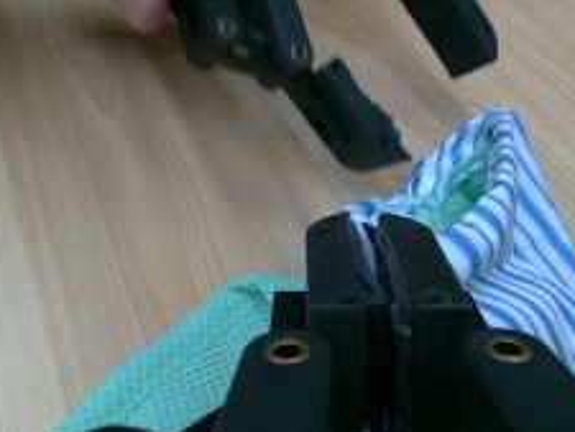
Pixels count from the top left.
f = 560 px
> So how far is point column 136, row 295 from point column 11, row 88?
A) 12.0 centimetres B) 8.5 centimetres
A
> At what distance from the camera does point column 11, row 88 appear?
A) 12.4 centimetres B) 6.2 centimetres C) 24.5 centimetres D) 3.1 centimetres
C
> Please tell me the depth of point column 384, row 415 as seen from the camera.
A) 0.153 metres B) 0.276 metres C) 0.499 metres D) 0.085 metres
D
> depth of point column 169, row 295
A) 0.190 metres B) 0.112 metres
A
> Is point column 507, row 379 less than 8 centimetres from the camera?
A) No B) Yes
B
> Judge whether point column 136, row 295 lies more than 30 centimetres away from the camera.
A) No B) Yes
A
